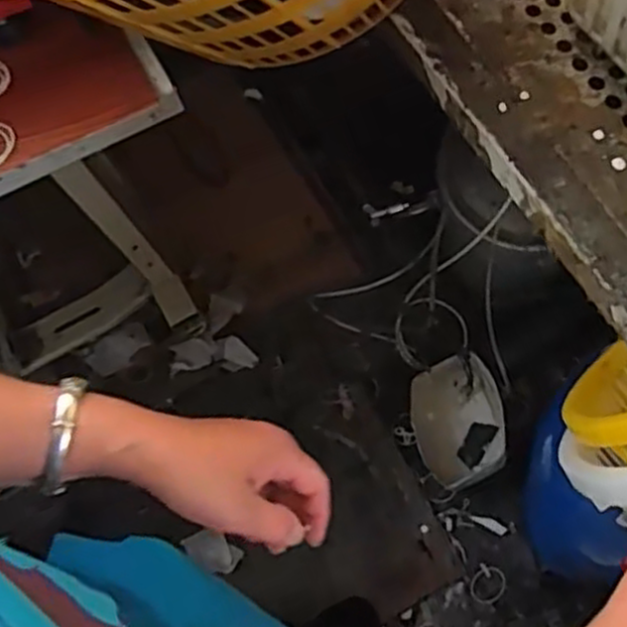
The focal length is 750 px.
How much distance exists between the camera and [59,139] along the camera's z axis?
73.5cm

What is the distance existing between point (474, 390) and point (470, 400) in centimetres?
1.8

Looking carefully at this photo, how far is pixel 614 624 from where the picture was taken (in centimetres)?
41.2

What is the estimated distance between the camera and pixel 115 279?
4.541 ft

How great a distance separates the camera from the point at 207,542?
4.191ft

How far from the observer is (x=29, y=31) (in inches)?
30.18

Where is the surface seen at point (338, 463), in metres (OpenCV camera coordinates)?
(0.051, 0.247, 1.285)

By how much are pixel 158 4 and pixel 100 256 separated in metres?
1.022

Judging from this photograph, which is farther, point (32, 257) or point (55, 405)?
point (32, 257)

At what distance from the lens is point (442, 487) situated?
1.270m

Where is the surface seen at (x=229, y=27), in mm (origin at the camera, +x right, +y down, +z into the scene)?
(-61, -216, 561)

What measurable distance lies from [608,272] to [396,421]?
0.790 m

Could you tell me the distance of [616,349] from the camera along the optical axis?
847mm

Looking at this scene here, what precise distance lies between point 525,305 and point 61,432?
38.16 inches

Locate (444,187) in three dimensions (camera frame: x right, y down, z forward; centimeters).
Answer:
(20.3, -19.3, 110.7)

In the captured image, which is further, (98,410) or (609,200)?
(609,200)

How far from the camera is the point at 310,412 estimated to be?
4.301 ft

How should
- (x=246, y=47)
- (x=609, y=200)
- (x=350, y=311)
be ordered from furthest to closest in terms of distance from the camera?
(x=350, y=311) → (x=246, y=47) → (x=609, y=200)

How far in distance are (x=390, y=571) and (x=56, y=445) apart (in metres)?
0.939

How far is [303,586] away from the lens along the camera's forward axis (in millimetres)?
1258

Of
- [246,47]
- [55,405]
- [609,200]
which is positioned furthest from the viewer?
[246,47]

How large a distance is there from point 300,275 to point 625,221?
90.8cm
